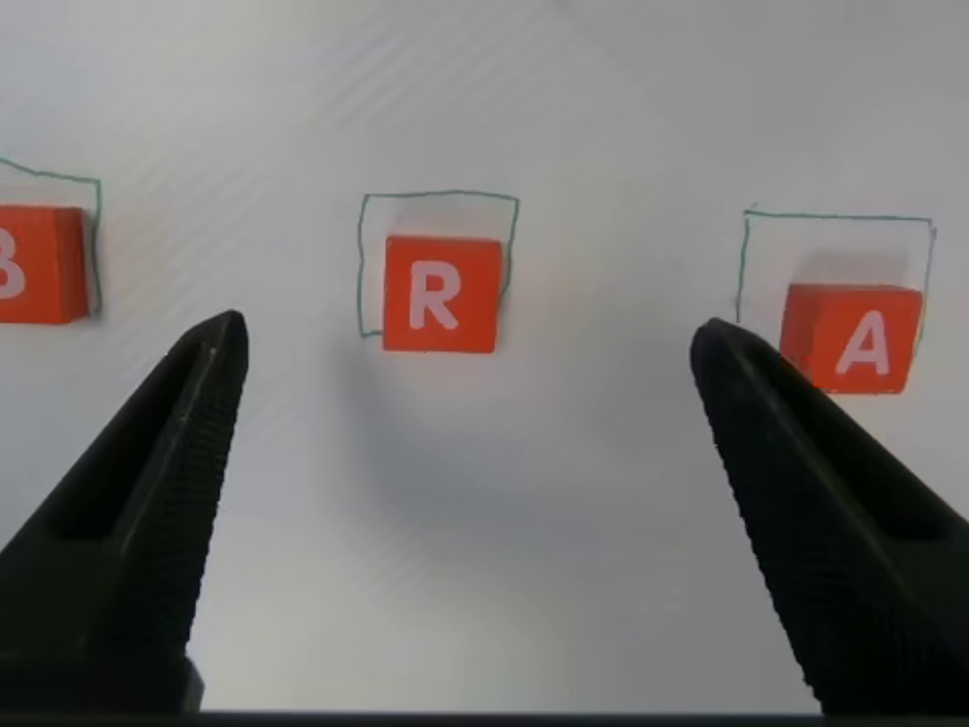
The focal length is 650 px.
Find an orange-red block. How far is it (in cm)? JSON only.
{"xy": [850, 330], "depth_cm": 17.6}
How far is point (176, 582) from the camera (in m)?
0.089
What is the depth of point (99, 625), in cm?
6.8
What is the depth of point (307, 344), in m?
0.183
